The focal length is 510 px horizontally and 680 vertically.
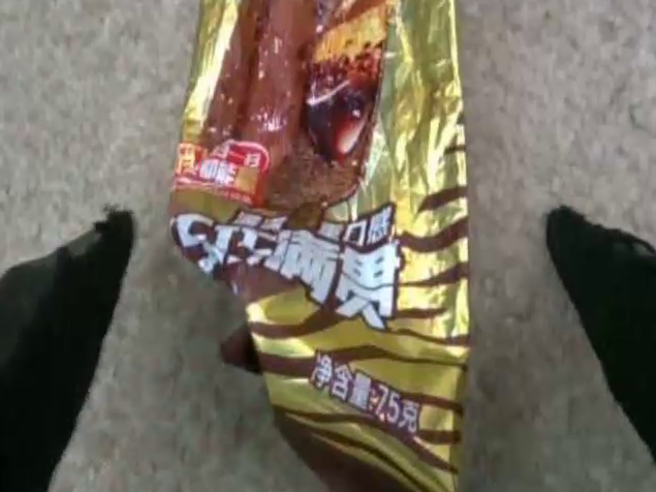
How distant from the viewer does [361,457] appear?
0.102 metres

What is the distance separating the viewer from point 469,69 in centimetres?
13.0

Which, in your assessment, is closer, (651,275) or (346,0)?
(651,275)

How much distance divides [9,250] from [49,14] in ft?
0.194

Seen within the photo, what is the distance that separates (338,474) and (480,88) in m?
0.079

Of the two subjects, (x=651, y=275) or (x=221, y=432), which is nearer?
(x=651, y=275)

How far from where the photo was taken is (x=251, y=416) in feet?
0.381

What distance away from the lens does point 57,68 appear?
0.149 meters

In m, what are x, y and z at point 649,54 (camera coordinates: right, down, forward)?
(0.076, -0.034, 0.123)

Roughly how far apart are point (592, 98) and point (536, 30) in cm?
1.9

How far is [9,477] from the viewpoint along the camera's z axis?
0.244ft

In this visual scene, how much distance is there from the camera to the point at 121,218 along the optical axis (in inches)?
4.56

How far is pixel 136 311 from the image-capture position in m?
0.126

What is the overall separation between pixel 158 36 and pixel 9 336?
9.2cm

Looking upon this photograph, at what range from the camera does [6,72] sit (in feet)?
0.493

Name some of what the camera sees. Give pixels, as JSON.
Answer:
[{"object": "wrapper", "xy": [337, 200]}]

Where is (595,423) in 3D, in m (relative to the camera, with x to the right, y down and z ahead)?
(0.055, 0.027, 0.107)

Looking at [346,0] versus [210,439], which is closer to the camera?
[210,439]
